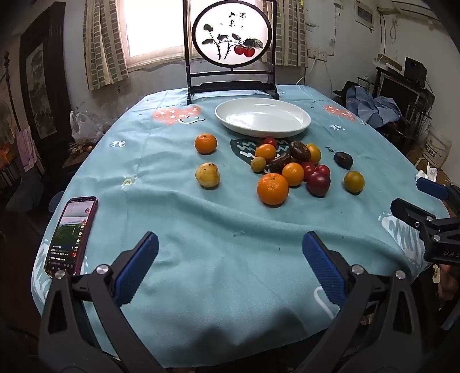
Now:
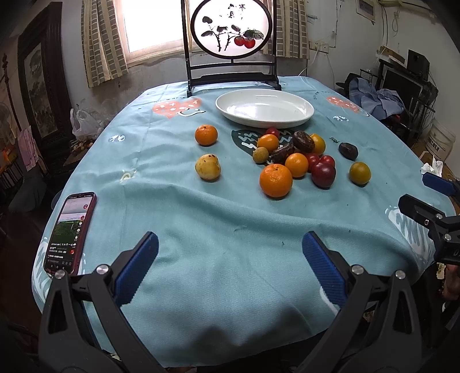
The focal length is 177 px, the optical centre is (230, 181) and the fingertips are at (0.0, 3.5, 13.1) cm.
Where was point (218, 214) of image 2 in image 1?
[217, 221]
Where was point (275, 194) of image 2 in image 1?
[272, 201]
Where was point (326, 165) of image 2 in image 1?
[321, 174]
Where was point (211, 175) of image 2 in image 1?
[211, 183]
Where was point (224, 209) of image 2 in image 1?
[223, 215]
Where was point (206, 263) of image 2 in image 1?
[206, 267]
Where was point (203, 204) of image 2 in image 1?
[203, 211]
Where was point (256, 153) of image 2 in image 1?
[254, 162]
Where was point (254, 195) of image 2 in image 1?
[252, 202]
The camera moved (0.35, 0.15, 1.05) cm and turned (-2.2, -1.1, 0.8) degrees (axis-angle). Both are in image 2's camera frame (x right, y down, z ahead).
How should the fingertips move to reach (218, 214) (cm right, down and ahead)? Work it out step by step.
Same point in image 1: (217, 221)
Lens distortion: small
Corrected for the turn = (217, 221) rotated by (2.2, 1.1, -0.8) degrees = (221, 214)
Disparity in x = 221 - 218 = 3 px, too small to triangulate
Estimated depth ~ 21.5 cm
Right of the camera = (x - centre x) * depth / focal length = (218 - 230) * 21.5 / 177 = -1.5 cm
Down from the camera = (y - centre y) * depth / focal length = (214 - 181) * 21.5 / 177 = 4.0 cm
From the fingertips = (right, down, depth) - fingertips = (-1.5, 4.0, 21.5) - (0.0, 3.5, 13.1) = (-1.5, 0.5, 8.4) cm
Is that point where the fingertips would close? no
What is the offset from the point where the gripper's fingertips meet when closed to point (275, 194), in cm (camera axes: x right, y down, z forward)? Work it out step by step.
Same point in image 1: (272, 201)
Lens distortion: small
Corrected for the turn = (272, 201) rotated by (2.2, 1.1, -0.8) degrees = (276, 194)
Disparity in x = 276 - 275 = 1 px, too small to triangulate
Estimated depth ~ 22.7 cm
Right of the camera = (x - centre x) * depth / focal length = (275 - 230) * 22.7 / 177 = 5.8 cm
Down from the camera = (y - centre y) * depth / focal length = (194 - 181) * 22.7 / 177 = 1.7 cm
From the fingertips = (right, down, depth) - fingertips = (5.8, 1.7, 22.7) - (0.0, 3.5, 13.1) = (5.8, -1.8, 9.6) cm
Is that point where the fingertips would close? no
